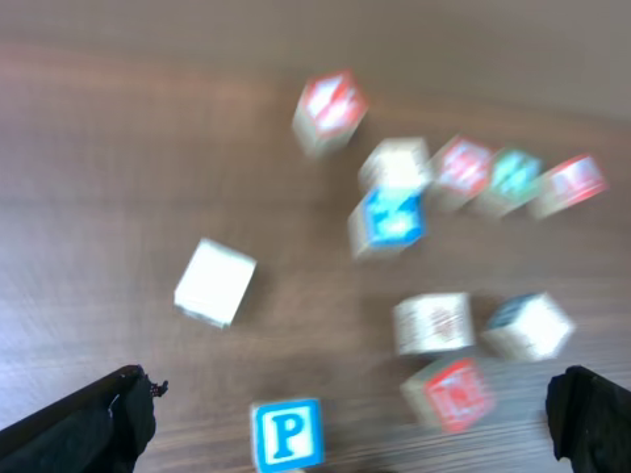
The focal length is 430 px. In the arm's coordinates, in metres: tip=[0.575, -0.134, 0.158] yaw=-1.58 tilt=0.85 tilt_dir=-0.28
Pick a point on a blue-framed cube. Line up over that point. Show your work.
Blue-framed cube: pixel (288, 448)
Where the gripper would land: (271, 392)
Offset right in the image ~ 0.006 m
Offset up in the image ~ -0.025 m
Image right, in the arm's axes = (cos(yaw), sin(yaw)) = (cos(-1.58), sin(-1.58)) = (-0.009, -1.000)
Image up, in the arm's axes = (-sin(yaw), cos(yaw)) = (1.000, -0.009)
Move = offset right * image right + offset up * image up = 0.006 * (-0.009, -1.000) + (-0.025) * (1.000, -0.009) = (-0.025, -0.006) m
New position = tip + move = (0.575, -0.134) + (-0.025, -0.006) = (0.550, -0.140) m
Length of the move = sqrt((-0.025)**2 + (-0.006)**2) = 0.026 m
Lined up before the move (within 0.02 m)? 0.026 >= 0.02, so no
